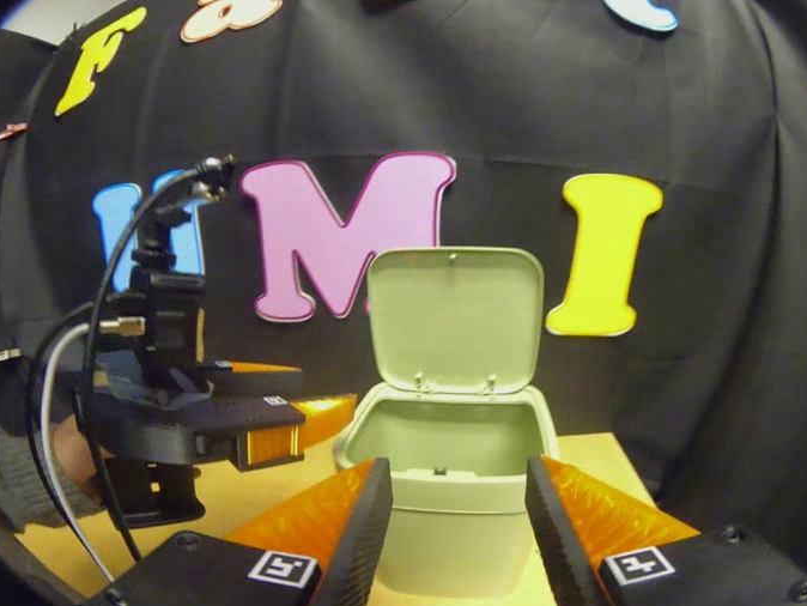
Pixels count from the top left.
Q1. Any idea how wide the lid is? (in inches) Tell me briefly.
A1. Probably around 7.7in.

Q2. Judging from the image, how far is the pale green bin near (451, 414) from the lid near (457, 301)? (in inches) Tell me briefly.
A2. Looks like 6.7in.

